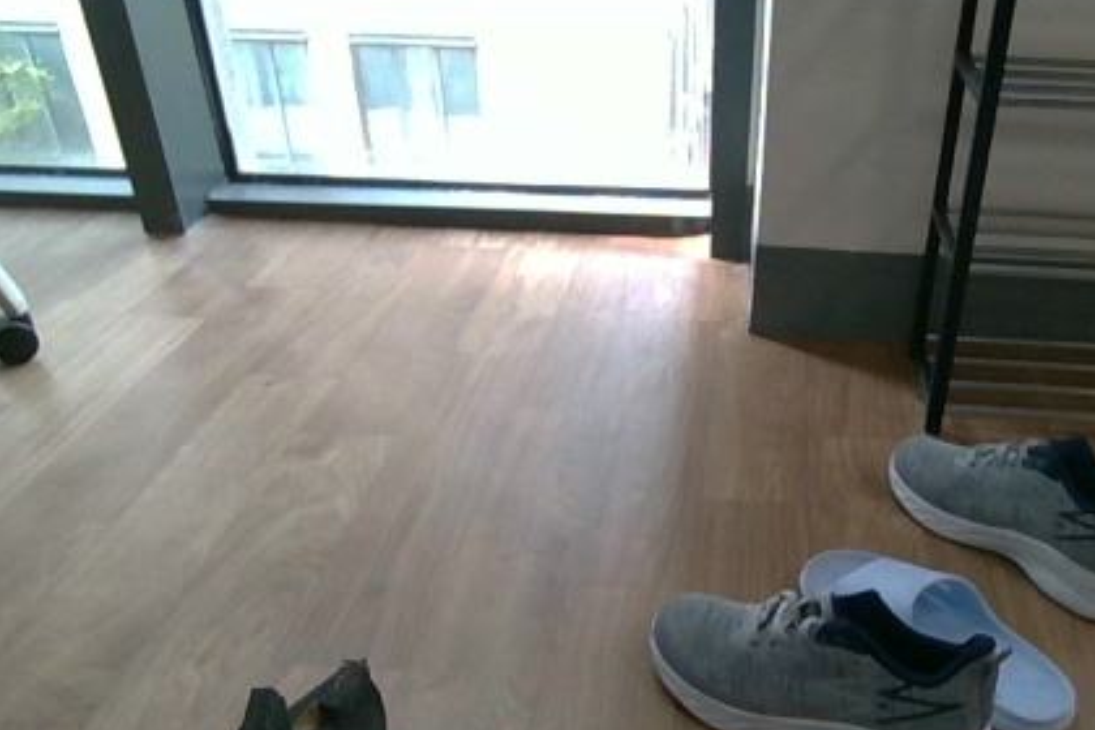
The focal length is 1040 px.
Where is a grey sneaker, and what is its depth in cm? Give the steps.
Pixel: (827, 673)
Endpoints: (658, 615), (990, 726)
Span in the image = sqrt((990 - 658)**2 + (726 - 615)**2) = 350 px
Real span ~ 24.4 cm
Depth = focal length * real span / span in the image = 1040 * 24.4 / 350 = 72.5 cm
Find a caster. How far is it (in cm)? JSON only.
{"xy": [11, 337], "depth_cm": 123.1}
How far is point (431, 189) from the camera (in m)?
1.763
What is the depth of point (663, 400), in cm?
115.2
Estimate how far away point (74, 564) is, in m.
0.886
